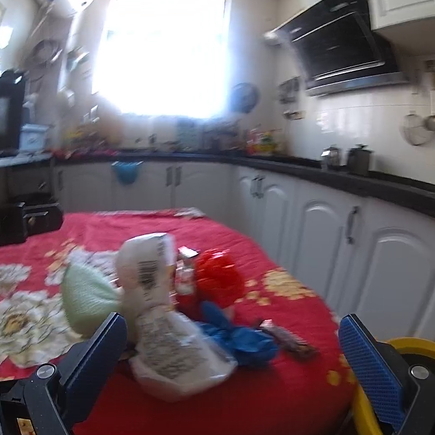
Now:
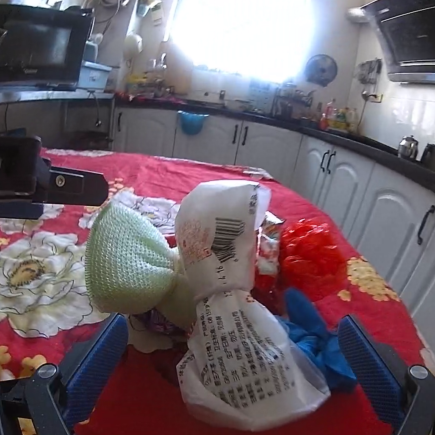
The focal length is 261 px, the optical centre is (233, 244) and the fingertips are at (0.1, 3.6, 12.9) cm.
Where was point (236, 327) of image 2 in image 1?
[160, 327]
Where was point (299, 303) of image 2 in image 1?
[211, 309]
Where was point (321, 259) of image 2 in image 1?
[222, 276]
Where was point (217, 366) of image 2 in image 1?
[152, 353]
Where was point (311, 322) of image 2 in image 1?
[221, 321]
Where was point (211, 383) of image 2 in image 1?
[151, 364]
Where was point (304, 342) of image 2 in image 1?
[217, 335]
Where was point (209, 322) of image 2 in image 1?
[145, 328]
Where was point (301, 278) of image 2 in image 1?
[211, 292]
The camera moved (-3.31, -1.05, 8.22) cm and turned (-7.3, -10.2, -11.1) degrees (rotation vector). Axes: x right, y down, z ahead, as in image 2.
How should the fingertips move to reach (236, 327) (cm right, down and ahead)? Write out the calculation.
Match in image 1: (160, 327)
Lens distortion: too large to triangulate
Depth ≈ 12.8 cm
Right of the camera = (x - centre x) * depth / focal length = (236 - 233) * 12.8 / 261 = 0.1 cm
Down from the camera = (y - centre y) * depth / focal length = (327 - 244) * 12.8 / 261 = 4.1 cm
From the fingertips = (right, down, depth) - fingertips = (0.1, 4.1, 12.8) - (0.1, 3.6, 12.9) = (0.0, 0.5, -0.1) cm
Between the fingers? yes
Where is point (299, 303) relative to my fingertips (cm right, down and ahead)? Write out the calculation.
Match in image 1: (211, 309)
Lens distortion: too large to triangulate
Depth ≈ 17.9 cm
Right of the camera ≈ 4.7 cm
Down from the camera ≈ 4.2 cm
From the fingertips = (right, down, depth) - fingertips = (4.7, 4.2, 17.9) - (0.1, 3.6, 12.9) = (4.6, 0.6, 5.0) cm
Between the fingers? no
